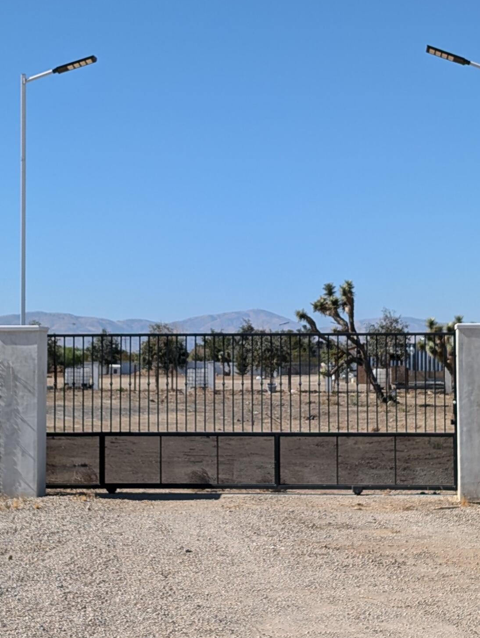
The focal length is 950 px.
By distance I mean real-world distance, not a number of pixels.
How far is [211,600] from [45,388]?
22.1 feet

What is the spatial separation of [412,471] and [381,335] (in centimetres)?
227

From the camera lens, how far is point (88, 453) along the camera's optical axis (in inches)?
591

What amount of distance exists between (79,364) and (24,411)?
51.3 feet

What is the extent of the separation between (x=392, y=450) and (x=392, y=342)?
2.63 m

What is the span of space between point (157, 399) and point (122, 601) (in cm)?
763

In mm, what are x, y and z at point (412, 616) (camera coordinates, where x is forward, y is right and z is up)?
(8415, 1513, -2612)

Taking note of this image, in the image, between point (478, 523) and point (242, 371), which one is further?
point (242, 371)

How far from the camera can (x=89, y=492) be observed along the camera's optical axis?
15345 mm

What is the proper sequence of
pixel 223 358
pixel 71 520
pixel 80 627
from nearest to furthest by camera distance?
pixel 80 627 < pixel 71 520 < pixel 223 358

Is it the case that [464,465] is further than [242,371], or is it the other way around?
[242,371]

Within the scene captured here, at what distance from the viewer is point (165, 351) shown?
15.6 metres

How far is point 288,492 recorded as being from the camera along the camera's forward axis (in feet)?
52.0

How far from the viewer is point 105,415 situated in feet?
106

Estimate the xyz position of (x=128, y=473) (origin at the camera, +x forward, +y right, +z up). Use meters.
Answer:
(15.08, -1.77, -2.45)

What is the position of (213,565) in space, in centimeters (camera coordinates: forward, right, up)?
(1040, -29, -268)

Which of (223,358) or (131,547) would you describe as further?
(223,358)

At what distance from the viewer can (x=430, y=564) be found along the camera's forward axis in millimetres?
10641

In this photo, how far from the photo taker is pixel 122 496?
1515cm

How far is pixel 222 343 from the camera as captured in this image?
15.5 meters

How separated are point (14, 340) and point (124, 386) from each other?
131ft

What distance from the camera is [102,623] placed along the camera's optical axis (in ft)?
26.1

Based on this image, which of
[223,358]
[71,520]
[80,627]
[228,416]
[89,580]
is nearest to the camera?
[80,627]
